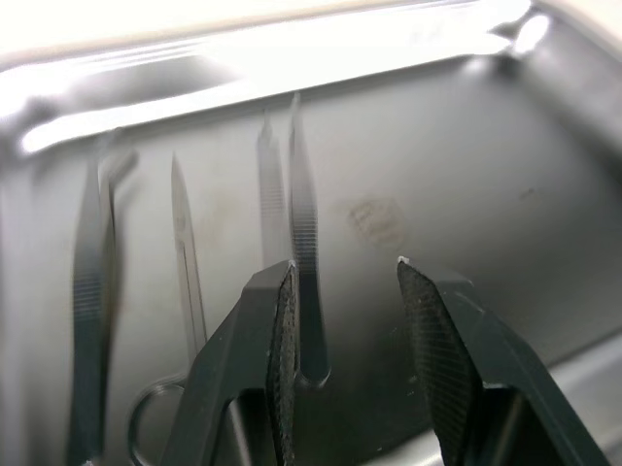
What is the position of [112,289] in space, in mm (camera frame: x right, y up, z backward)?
(-69, -20, -131)

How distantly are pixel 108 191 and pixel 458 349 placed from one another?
13.9 cm

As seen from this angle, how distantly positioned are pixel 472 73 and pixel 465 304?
166 mm

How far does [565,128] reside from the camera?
0.178m

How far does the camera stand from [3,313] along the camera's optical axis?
11.9 centimetres

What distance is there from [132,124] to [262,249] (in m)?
0.080

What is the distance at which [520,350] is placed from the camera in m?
0.064

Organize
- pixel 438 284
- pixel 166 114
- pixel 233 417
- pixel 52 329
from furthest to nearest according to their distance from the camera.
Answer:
pixel 166 114
pixel 52 329
pixel 438 284
pixel 233 417

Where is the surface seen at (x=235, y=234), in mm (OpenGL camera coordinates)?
(-28, -1, -144)

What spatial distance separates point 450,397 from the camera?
6.9cm

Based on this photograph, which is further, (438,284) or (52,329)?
(52,329)

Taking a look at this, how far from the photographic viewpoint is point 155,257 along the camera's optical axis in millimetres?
138

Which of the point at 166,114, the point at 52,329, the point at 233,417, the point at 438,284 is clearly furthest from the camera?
the point at 166,114

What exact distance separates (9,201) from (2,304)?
0.043 meters

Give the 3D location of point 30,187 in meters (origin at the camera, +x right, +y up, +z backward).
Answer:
(-0.109, 0.017, -0.146)

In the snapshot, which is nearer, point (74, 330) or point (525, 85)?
point (74, 330)

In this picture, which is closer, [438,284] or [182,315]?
[438,284]

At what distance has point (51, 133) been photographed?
153 mm

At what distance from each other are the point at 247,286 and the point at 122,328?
0.222ft

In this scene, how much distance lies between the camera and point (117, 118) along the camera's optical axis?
160mm

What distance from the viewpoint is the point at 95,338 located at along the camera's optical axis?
0.122 m

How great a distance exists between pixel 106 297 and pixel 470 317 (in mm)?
116

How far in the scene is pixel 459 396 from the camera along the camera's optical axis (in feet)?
0.216
